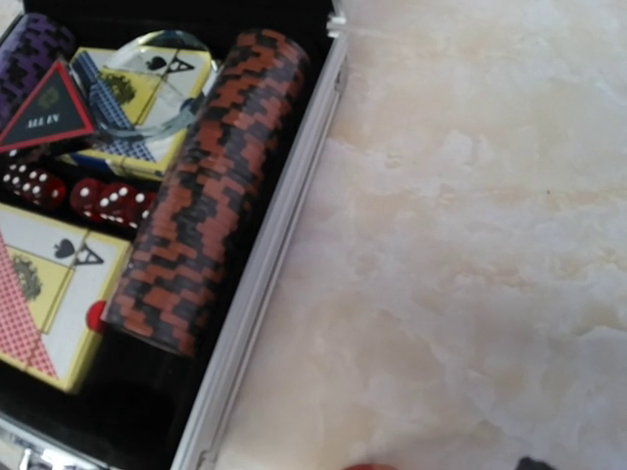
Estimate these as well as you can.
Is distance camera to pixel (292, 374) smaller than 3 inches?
no

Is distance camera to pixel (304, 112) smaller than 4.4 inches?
no

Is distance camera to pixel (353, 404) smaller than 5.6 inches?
no

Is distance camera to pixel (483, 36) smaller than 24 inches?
yes

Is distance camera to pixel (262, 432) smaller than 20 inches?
yes

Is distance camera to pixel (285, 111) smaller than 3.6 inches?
no

